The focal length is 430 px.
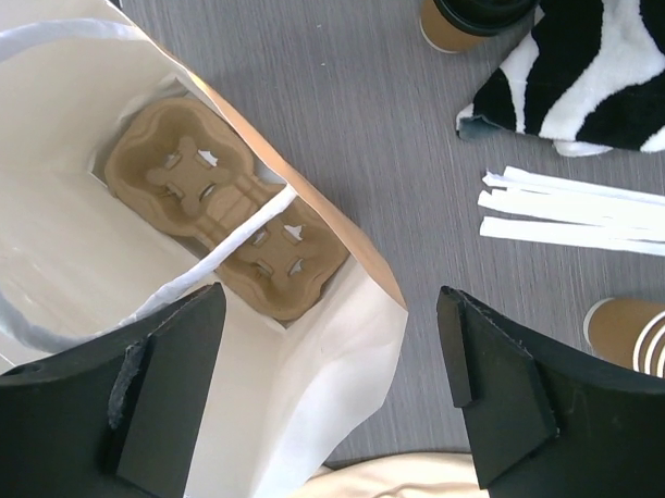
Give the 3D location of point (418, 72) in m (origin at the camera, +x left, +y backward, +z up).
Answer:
(-0.083, -0.406, 0.170)

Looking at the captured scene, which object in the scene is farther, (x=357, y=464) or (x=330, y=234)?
(x=357, y=464)

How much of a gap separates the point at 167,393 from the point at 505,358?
0.262 feet

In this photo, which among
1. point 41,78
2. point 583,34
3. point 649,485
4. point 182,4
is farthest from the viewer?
point 182,4

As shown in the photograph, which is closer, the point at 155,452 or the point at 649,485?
the point at 649,485

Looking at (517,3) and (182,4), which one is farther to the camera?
(182,4)

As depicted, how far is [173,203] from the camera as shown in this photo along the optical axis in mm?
382

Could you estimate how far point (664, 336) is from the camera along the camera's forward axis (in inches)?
13.31

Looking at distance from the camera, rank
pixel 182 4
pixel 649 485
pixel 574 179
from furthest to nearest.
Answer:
1. pixel 574 179
2. pixel 182 4
3. pixel 649 485

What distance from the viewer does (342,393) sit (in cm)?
17.2

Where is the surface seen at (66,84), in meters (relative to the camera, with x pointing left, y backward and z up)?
(0.166, -0.265, 0.103)

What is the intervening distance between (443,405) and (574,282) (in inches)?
7.44

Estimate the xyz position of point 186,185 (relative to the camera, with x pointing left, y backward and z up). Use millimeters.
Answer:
(134, -394, 59)

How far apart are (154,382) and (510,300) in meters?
0.412

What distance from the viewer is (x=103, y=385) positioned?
0.076 metres

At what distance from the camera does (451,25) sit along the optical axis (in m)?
0.333

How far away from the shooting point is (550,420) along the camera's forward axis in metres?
0.075

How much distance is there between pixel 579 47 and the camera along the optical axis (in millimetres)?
350

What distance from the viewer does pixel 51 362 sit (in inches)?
3.14

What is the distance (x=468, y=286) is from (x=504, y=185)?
0.108 meters

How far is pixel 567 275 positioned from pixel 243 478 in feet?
1.279

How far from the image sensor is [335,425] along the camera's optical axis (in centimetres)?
16.9

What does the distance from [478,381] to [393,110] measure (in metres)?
0.341
